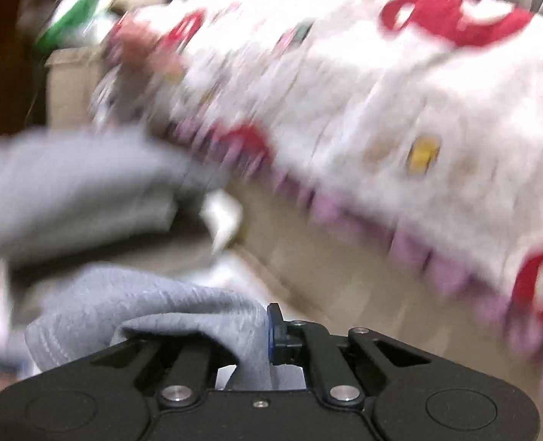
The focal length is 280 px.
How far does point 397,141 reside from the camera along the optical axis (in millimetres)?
314

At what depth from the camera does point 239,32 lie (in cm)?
48.1

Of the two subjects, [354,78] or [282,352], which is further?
[354,78]

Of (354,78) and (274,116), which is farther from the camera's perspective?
(274,116)

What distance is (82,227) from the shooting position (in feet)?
0.89

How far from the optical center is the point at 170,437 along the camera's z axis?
38 mm

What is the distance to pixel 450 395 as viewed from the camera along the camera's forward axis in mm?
45

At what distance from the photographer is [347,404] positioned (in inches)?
1.88

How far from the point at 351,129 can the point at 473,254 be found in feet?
0.73

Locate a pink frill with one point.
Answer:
[328, 209]

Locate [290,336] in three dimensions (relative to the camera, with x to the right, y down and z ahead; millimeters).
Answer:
(7, 41, 92)

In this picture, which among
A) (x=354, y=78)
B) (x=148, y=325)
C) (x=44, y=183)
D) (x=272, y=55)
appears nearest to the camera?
(x=148, y=325)

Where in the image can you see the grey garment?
(149, 306)

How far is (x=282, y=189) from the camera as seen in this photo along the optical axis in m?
0.47

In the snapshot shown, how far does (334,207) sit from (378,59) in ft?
0.72

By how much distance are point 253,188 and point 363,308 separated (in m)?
0.29

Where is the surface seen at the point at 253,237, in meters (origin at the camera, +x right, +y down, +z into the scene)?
(-0.036, 0.034, 0.558)

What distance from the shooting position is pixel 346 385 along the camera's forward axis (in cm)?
5.5

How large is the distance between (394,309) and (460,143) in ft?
0.82
